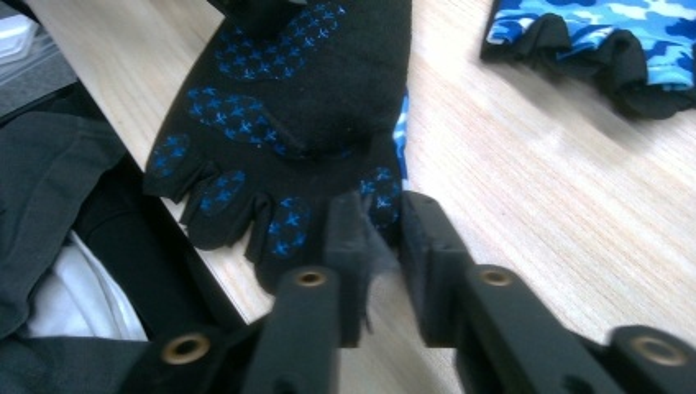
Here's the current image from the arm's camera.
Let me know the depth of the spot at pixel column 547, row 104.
roughly 13.0 cm
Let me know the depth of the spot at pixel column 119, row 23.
roughly 15.6 cm
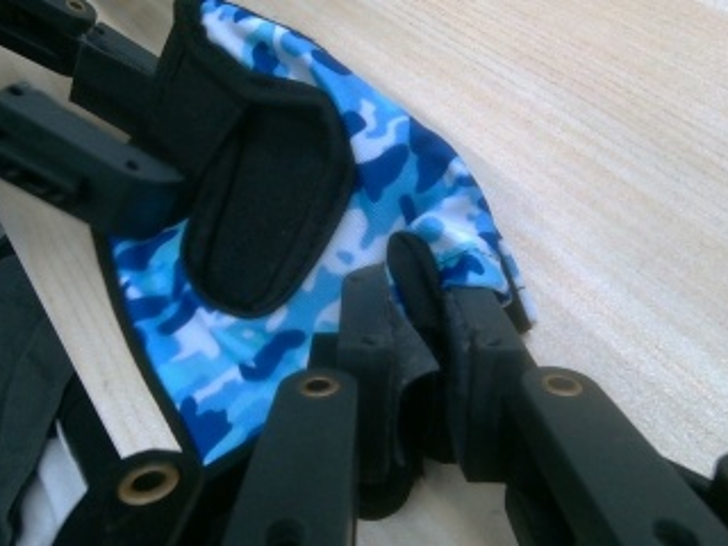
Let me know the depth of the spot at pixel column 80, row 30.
roughly 12.2 cm
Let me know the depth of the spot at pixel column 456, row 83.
roughly 14.2 cm
